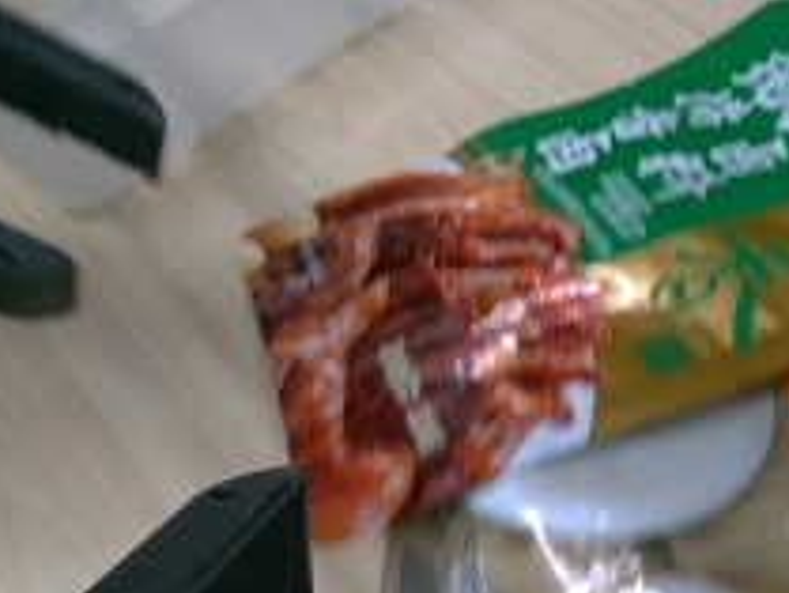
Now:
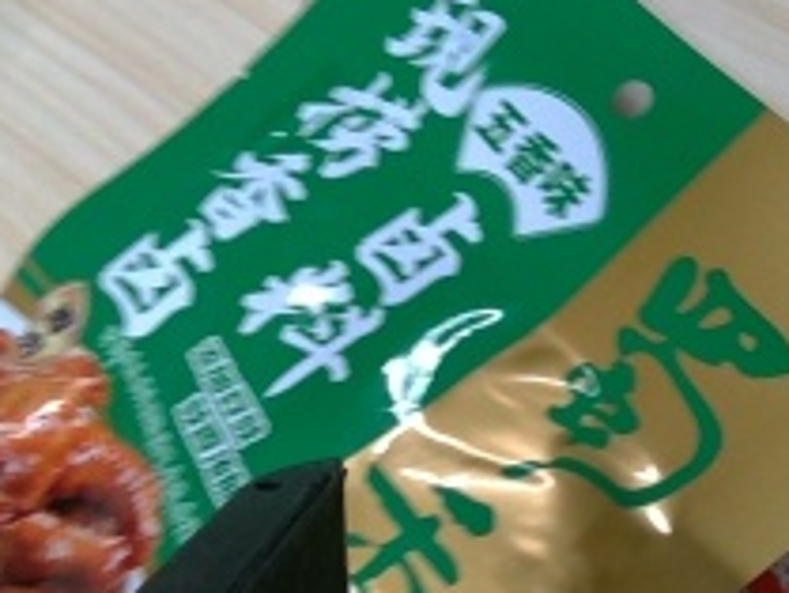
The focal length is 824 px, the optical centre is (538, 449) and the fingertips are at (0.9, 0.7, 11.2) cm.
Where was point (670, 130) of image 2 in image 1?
out of view
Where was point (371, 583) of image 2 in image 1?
[720, 278]
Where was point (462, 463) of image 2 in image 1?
[779, 236]
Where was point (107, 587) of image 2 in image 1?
[540, 263]
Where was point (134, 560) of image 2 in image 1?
[554, 257]
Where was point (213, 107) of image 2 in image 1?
[608, 95]
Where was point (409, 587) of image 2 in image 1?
[743, 283]
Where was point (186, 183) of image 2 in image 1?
[593, 114]
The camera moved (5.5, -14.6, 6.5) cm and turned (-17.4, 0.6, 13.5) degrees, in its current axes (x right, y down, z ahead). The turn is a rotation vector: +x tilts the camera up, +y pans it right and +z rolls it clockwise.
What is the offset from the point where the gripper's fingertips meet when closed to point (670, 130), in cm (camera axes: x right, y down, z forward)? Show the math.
Same point in image 1: out of view, so can't triangulate
Depth by eye ≈ 14.6 cm
Right of the camera = (x − centre x) × depth ÷ focal length = (670 − 538) × 14.6 ÷ 824 = 2.3 cm
Down from the camera = (y − centre y) × depth ÷ focal length = (130 − 449) × 14.6 ÷ 824 = -5.7 cm
From the fingertips = (right, down, depth) − fingertips = (2.3, -5.7, 14.6) − (0.9, 0.7, 11.2) = (1.4, -6.4, 3.4) cm
Between the fingers? no
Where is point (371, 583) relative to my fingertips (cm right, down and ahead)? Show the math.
Same point in image 1: (720, 278)
Lens distortion: small
Without the rotation = (720, 278) rotated by (17.4, -0.6, -13.5) degrees = (651, -51)
Shift in y = -51 − 583 = -634 px
Pixels from centre = -51 − 449 = -500 px
Depth = (focal length × move down − pixels from centre × move ahead) ÷ shift = (824 × (-14.6) − (-500) × 6.5) ÷ (-634) = (-12030.4 − (-3250)) ÷ (-634) = -8780.4 ÷ (-634) = 13.8 cm
Right of the camera = (x − centre x) × depth ÷ focal length = (371 − 538) × 13.8 ÷ 824 = -2.8 cm
Down from the camera = (y − centre y) × depth ÷ focal length = (583 − 449) × 13.8 ÷ 824 = 2.2 cm
From the fingertips = (right, down, depth) − fingertips = (-2.8, 2.2, 13.8) − (0.9, 0.7, 11.2) = (-3.7, 1.5, 2.6) cm
Between the fingers? no
